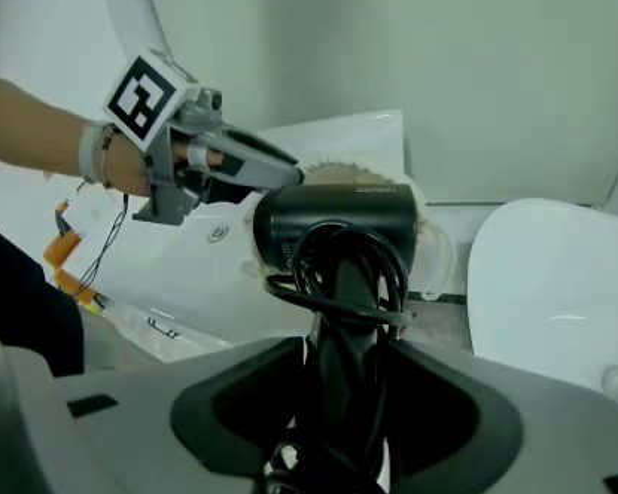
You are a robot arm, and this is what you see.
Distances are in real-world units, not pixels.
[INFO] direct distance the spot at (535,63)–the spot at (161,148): 784 mm
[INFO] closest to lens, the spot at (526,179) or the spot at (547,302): the spot at (547,302)
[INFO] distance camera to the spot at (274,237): 142 mm
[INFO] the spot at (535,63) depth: 275 mm
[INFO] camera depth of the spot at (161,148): 192 mm
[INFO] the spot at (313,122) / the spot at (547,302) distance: 712 mm
